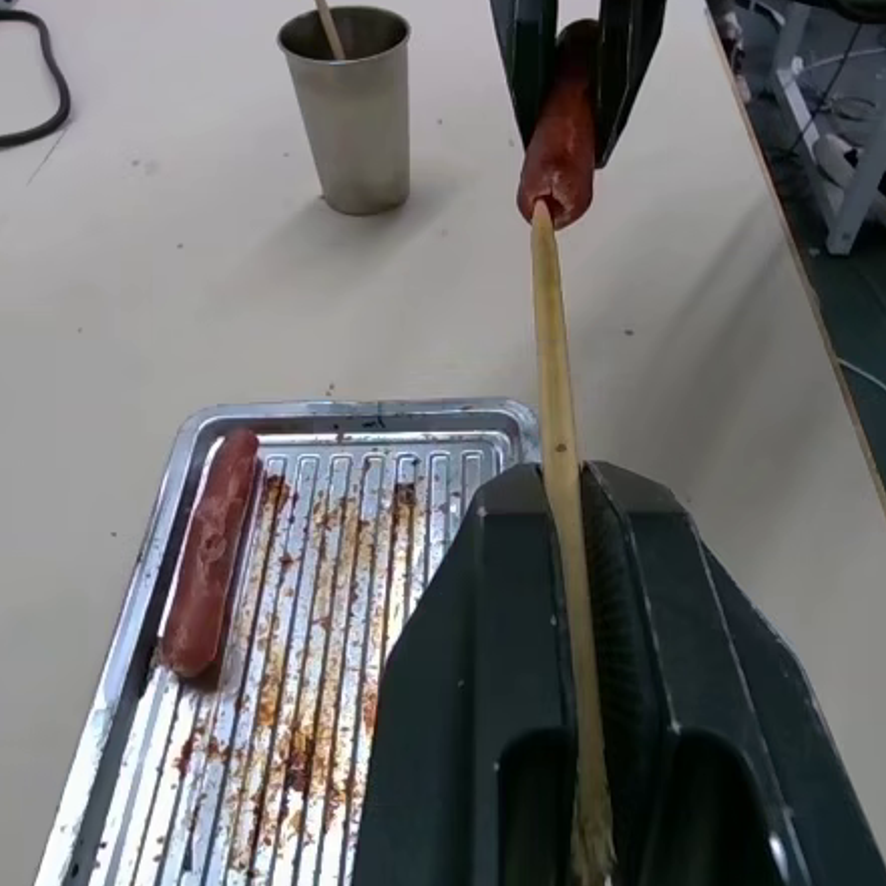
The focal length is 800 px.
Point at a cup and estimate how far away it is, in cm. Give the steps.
Pixel: (348, 105)
Endpoints: (343, 7), (343, 211)
Apparent size = 211 − 7 = 204 px
Actual size ≈ 10.4 cm
Distance = focal length × actual size / apparent size = 800 × 10.4 / 204 = 40.8 cm
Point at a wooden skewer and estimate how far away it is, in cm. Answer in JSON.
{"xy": [551, 398], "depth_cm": 10.0}
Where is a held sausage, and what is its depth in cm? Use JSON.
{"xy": [557, 123], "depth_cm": 14.9}
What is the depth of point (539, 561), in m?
0.07
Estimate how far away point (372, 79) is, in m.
0.38
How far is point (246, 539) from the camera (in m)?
0.27
